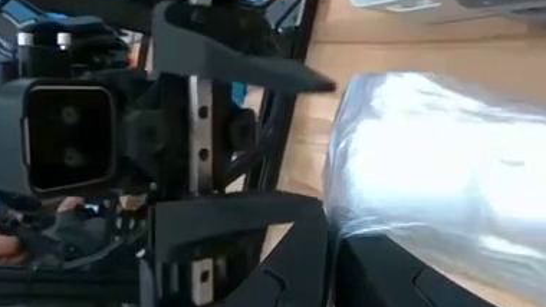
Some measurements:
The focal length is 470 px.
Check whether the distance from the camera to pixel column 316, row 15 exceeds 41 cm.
Yes
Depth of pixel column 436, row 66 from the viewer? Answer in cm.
Approx. 44.3 cm
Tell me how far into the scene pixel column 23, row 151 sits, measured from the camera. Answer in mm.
Approx. 184 mm
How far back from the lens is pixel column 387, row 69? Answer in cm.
Approx. 50.8 cm
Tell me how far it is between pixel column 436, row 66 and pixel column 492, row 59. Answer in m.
Approx. 0.062 m
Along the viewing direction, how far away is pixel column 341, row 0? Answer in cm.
Approx. 61.1 cm
